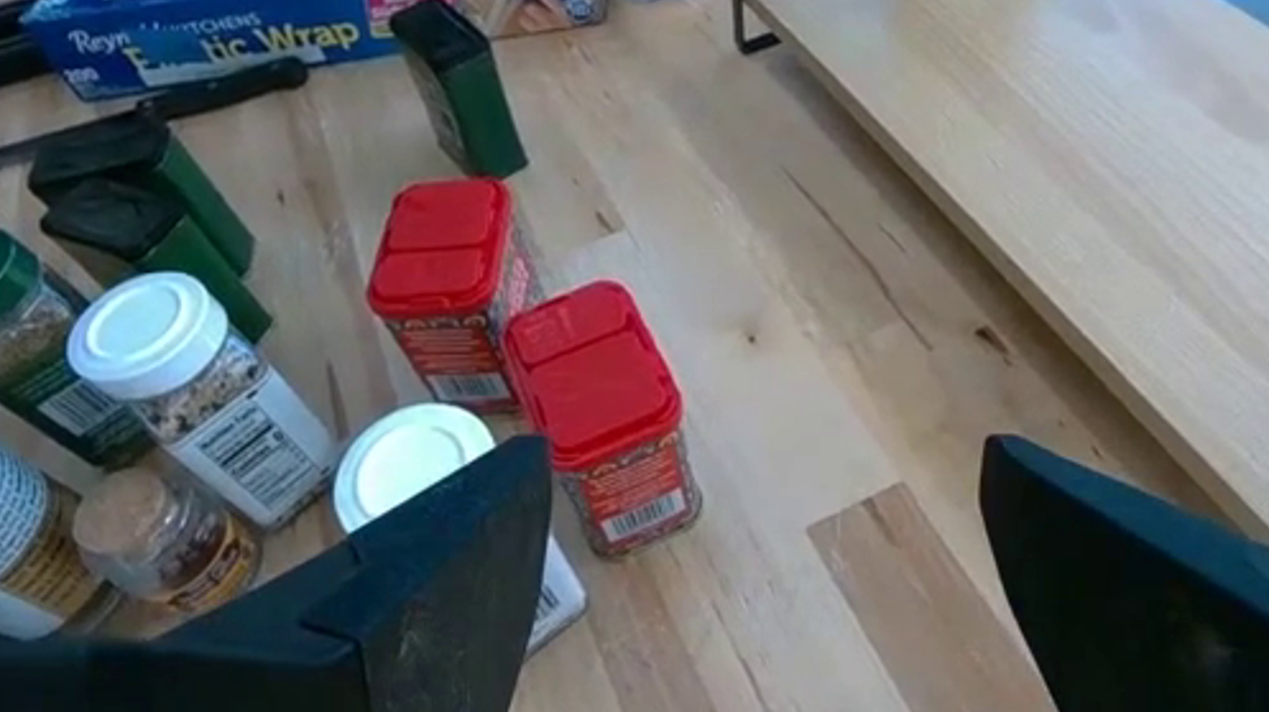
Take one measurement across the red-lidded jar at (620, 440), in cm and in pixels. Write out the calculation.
True span ≈ 9.5 cm
Endpoints: (555, 300), (664, 533)
Apparent span = √((664 − 555)² + (533 − 300)²) = 257 px
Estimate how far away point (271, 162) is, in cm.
47.7
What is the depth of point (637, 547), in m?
0.31
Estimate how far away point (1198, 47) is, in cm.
39.5
